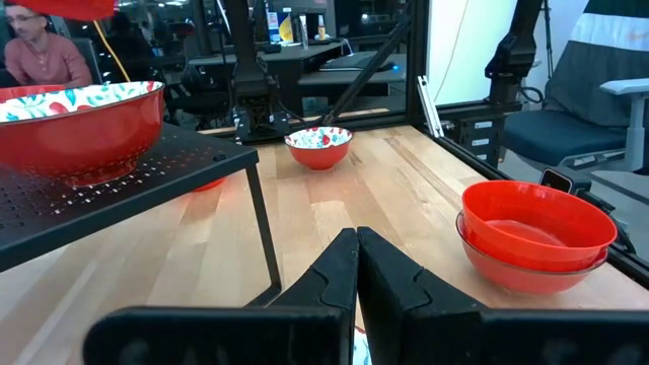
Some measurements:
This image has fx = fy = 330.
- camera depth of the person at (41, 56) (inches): 64.4
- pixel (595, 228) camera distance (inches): 11.4
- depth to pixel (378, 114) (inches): 32.7
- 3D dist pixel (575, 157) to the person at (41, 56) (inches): 101.8
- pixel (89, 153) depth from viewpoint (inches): 7.9
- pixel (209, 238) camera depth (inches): 16.6
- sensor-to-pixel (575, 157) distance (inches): 55.6
